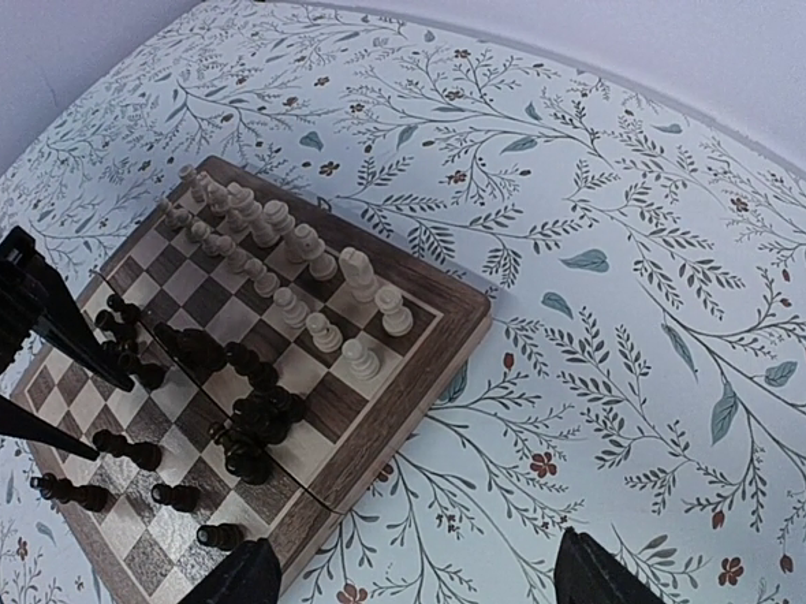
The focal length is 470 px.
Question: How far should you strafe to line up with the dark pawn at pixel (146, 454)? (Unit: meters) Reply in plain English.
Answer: Roughly 0.155 meters left.

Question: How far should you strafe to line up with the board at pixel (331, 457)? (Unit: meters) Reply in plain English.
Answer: Roughly 0.040 meters left.

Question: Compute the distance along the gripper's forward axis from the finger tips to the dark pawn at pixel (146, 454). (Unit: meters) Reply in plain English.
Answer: 0.122 meters ahead.

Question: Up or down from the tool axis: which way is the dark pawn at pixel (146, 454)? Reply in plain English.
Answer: It's down.

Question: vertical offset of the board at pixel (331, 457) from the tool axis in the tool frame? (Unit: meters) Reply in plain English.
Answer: Move the gripper 0.073 meters down.

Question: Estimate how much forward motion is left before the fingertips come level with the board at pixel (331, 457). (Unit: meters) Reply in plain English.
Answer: About 0.118 meters.

